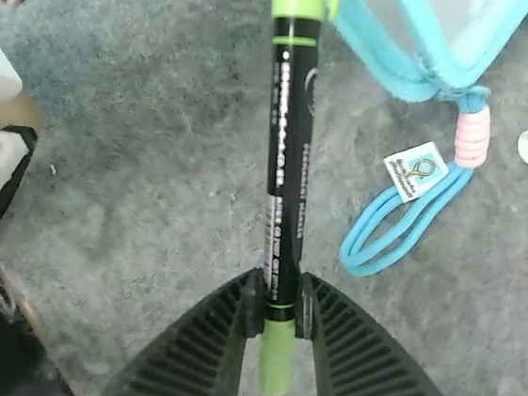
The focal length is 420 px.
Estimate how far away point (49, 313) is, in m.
0.22
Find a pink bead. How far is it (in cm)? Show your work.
Location: (472, 133)
Endpoints: (456, 136), (489, 136)
Span in the image = 489 − 456 = 33 px
Actual span ≈ 1.5 cm
Distance from the camera = focal length × actual span ÷ span in the image = 420 × 1.5 ÷ 33 = 19.1 cm
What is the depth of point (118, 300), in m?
0.23
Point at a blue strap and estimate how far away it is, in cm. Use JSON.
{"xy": [395, 236], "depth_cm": 24.3}
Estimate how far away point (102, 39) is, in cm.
21.4
